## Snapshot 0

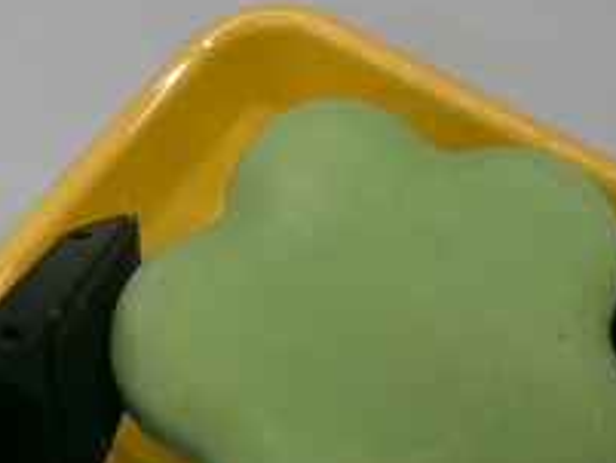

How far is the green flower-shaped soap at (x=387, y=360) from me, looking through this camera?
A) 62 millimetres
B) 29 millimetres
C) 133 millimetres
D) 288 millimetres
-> A
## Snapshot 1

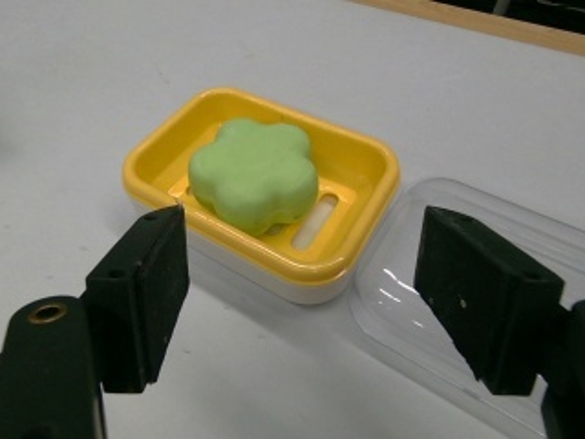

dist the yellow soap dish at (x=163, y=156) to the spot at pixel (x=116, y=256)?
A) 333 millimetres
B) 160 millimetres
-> B
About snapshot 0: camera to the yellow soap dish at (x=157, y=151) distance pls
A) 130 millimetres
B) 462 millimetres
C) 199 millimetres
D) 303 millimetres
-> A
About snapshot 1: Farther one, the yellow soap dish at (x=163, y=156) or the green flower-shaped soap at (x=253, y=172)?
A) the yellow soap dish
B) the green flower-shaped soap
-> A
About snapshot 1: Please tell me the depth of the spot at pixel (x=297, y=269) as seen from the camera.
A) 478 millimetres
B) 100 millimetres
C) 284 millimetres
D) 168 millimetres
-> D
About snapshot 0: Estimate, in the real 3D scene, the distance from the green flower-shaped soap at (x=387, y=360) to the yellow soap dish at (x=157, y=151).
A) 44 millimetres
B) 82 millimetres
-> B
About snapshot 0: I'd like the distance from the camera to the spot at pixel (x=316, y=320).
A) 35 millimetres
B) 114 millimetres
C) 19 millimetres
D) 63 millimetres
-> D
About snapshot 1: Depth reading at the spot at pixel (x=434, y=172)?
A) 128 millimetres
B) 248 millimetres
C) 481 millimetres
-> B
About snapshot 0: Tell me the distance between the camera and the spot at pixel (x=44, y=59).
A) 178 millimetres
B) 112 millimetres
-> A
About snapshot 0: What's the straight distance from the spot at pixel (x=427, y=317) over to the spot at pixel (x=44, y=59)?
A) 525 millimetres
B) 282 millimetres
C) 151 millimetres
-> C
